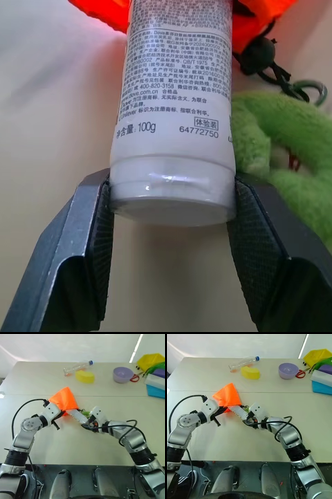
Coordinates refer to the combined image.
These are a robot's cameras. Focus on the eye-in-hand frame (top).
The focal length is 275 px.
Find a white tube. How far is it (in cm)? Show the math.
Location: (175, 91)
Endpoints: (118, 113), (231, 113)
Size in pixels = 231 - 118 = 113 px
True size ≈ 3.9 cm
Distance = focal length * true size / size in pixels = 275 * 3.9 / 113 = 9.5 cm
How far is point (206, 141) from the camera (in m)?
0.081
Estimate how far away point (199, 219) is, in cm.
8.8
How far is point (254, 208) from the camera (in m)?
0.069
